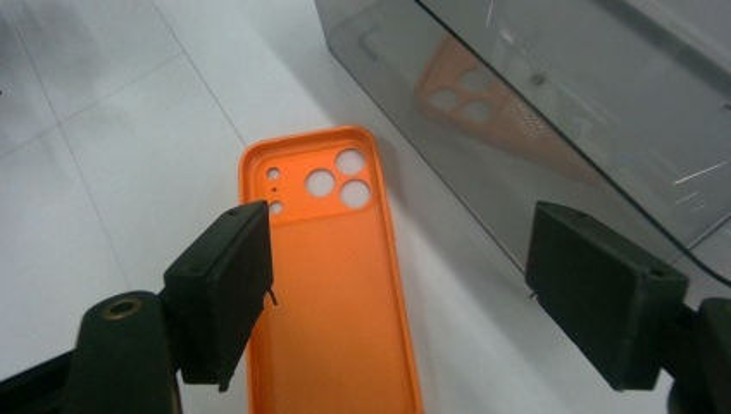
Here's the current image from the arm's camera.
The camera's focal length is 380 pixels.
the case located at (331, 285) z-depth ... 18.6 cm
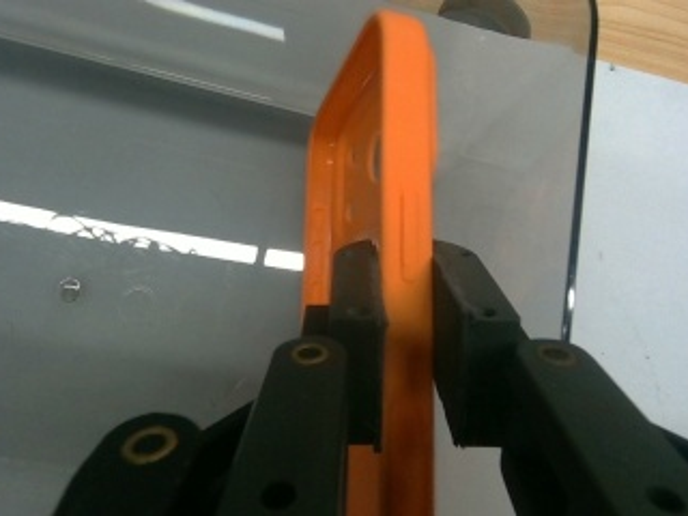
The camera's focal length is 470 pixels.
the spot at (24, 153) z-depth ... 16.2 cm
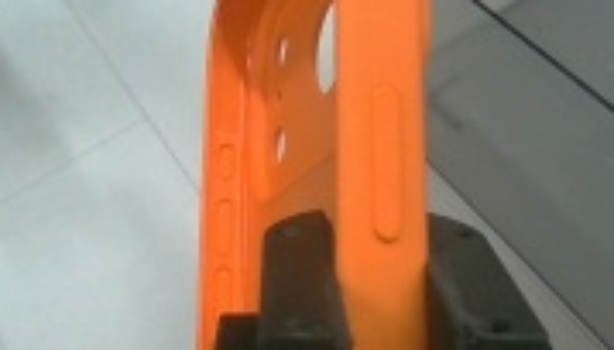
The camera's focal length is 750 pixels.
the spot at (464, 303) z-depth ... 7.9 cm
